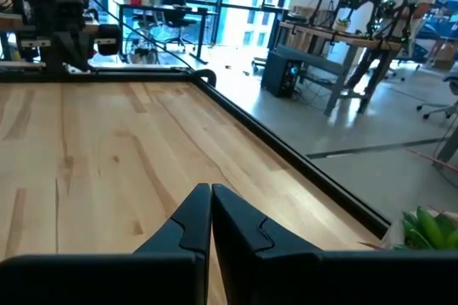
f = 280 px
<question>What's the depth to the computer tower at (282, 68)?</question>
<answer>133 in</answer>
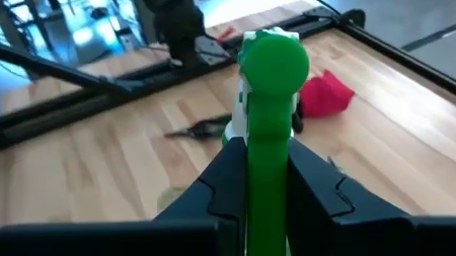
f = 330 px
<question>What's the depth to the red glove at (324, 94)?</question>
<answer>21 in</answer>
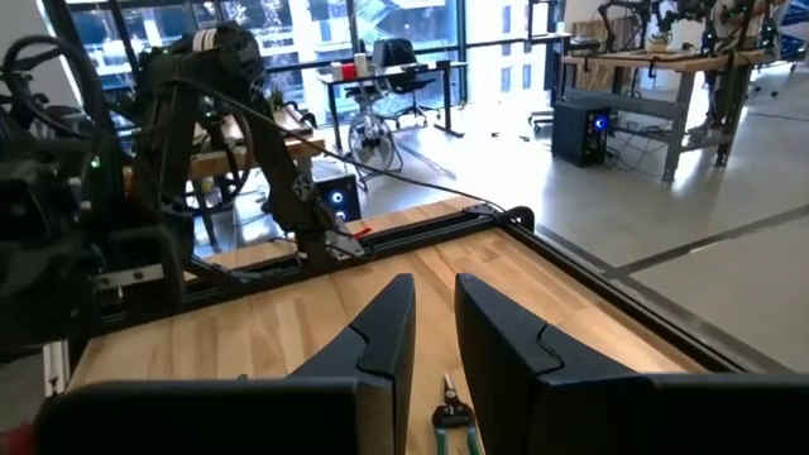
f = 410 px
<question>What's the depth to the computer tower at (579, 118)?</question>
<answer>131 in</answer>
